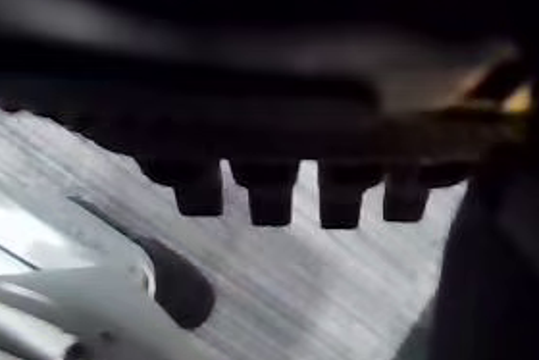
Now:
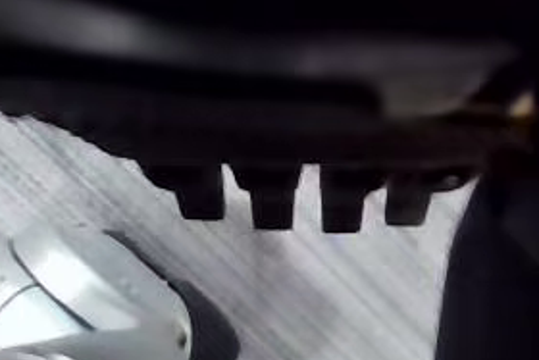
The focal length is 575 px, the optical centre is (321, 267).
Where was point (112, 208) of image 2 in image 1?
[67, 176]
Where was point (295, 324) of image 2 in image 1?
[268, 266]
